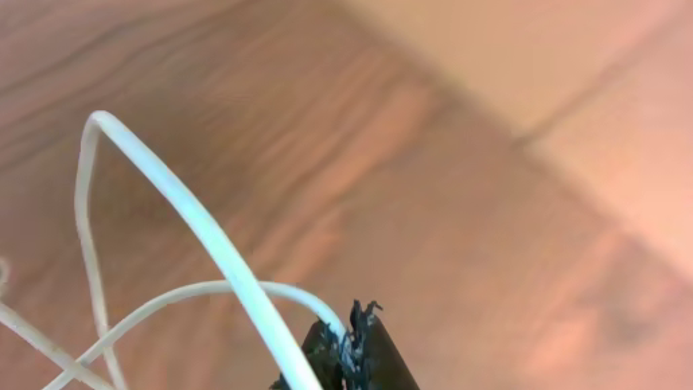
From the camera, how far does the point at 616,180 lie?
0.366m

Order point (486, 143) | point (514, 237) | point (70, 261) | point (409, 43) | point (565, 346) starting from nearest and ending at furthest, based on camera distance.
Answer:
point (70, 261) < point (565, 346) < point (514, 237) < point (486, 143) < point (409, 43)

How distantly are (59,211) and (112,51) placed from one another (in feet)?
0.457

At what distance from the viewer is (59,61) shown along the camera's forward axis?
331 mm

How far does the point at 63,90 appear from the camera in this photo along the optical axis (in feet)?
1.055

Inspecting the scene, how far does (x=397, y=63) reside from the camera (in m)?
0.401

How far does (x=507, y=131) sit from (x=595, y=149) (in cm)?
7.1

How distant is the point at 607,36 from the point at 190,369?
35.4 centimetres

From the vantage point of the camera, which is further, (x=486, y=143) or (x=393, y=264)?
(x=486, y=143)

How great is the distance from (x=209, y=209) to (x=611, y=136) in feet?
1.025

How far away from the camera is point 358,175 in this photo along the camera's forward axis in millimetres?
345

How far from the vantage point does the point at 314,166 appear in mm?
340

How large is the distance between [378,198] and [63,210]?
221 mm

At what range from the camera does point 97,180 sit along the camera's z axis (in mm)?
299

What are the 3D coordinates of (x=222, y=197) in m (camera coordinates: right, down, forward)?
(-0.090, 0.002, 0.314)

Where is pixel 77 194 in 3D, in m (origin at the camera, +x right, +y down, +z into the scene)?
(-0.185, 0.000, 0.293)

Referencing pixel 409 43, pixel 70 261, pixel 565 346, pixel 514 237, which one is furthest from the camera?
pixel 409 43

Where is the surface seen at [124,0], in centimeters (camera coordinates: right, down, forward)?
(-19.0, -16.6, 36.7)

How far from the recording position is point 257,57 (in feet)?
1.218

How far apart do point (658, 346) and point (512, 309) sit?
0.123 m

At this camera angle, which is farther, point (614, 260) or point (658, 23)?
point (614, 260)

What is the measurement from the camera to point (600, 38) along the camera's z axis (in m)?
0.308

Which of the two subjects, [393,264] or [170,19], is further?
[170,19]
